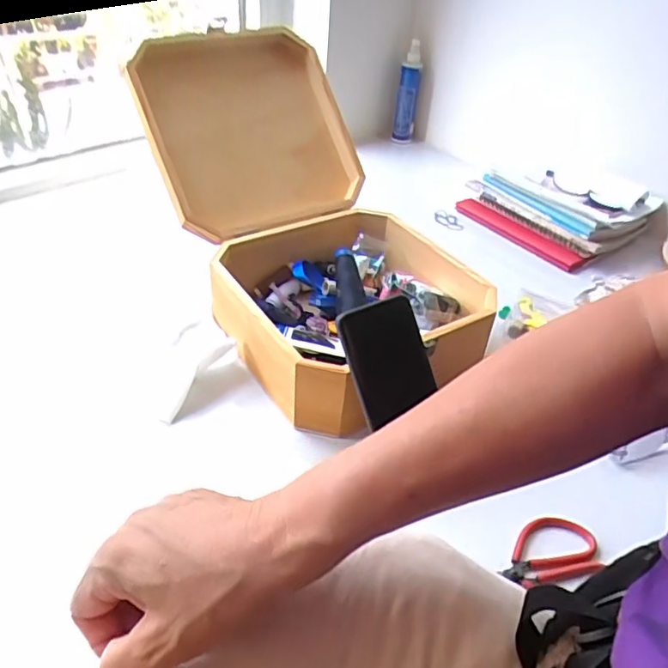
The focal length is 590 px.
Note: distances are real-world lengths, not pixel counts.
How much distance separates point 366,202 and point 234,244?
2.483 feet

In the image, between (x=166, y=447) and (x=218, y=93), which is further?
(x=218, y=93)

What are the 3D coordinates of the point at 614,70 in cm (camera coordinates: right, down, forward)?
(24.4, -23.0, 51.3)

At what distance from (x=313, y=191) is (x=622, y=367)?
514 millimetres

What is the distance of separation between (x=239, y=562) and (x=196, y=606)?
27 millimetres

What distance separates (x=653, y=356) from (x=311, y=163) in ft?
1.796

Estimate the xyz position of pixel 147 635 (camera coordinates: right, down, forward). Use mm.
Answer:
(-84, 136, 265)

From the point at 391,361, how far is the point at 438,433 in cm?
23.0

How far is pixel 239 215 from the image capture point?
0.796m

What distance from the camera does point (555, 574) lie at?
1.487 feet

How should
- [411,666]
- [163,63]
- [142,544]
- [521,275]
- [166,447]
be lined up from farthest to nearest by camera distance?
[521,275] > [163,63] > [166,447] > [411,666] > [142,544]

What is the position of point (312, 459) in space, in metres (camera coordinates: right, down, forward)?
(-0.020, 0.117, 0.549)

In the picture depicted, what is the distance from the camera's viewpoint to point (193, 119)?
711mm

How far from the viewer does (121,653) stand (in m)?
0.268

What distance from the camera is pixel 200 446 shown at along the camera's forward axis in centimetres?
54.6

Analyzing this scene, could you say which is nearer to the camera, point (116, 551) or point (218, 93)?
point (116, 551)

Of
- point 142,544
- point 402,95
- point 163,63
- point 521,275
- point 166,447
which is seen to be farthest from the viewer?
point 402,95

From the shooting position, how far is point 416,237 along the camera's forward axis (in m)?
0.693

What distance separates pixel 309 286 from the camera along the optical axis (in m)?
0.704

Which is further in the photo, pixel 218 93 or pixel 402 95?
pixel 402 95

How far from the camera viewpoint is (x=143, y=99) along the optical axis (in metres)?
0.633

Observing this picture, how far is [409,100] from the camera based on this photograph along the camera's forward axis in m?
1.139

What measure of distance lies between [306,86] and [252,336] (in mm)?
370
